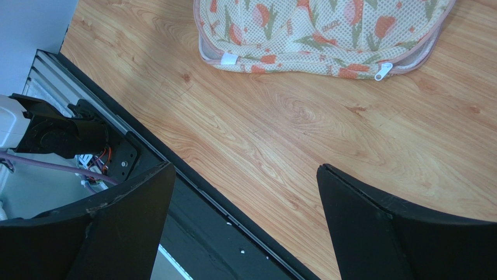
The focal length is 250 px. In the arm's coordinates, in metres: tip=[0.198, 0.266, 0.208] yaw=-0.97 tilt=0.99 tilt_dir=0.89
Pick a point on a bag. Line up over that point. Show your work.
Bag: at (351, 39)
Where the gripper would land: (306, 157)
Offset right in the picture: about 0.058 m
Offset up in the picture: about 0.137 m
Picture right, in the arm's axes = (cos(yaw), sin(yaw)) = (cos(-0.97), sin(-0.97)) = (0.565, -0.825)
Picture up, in the arm's axes = (-sin(yaw), cos(yaw)) = (0.825, 0.565)
Move = offset right * picture right + offset up * picture up = 0.058 * (0.565, -0.825) + 0.137 * (0.825, 0.565) = (0.146, 0.030) m
Target = tip + move = (0.198, 0.266) + (0.146, 0.030) = (0.344, 0.296) m
Length of the move = sqrt(0.146^2 + 0.030^2) = 0.149 m
Lined up to begin with (within 0.02 m)? 0.149 >= 0.02, so no
